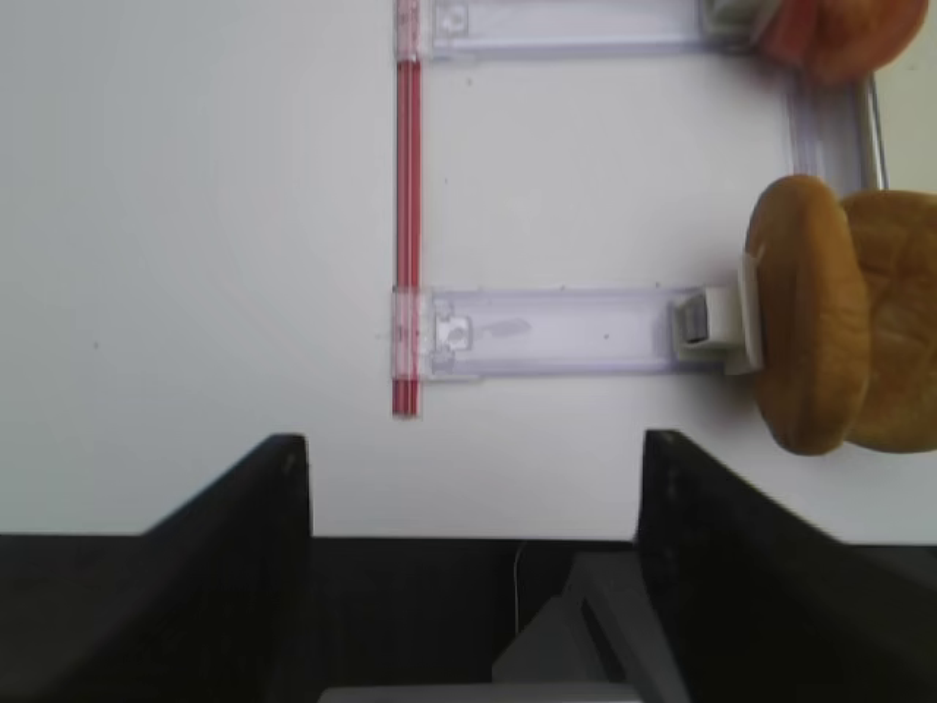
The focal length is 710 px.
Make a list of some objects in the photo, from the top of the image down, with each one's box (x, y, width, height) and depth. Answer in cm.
- red tomato slice: [805, 0, 123, 83], 27.1 cm
- red tomato slice: [758, 0, 62, 66], 27.9 cm
- clear plastic rail: [397, 0, 377, 60], 32.7 cm
- red rod: [392, 60, 30, 357], 29.2 cm
- brown bread bun: [745, 176, 125, 279], 20.7 cm
- brown bread bun: [843, 192, 94, 261], 24.0 cm
- clear plastic rail: [394, 289, 326, 92], 29.7 cm

